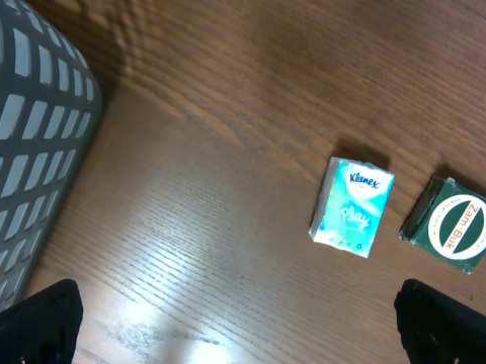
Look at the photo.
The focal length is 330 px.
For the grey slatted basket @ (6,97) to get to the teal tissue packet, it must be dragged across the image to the right.
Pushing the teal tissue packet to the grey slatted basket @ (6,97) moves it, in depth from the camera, closer
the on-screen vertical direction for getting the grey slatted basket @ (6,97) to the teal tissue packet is down
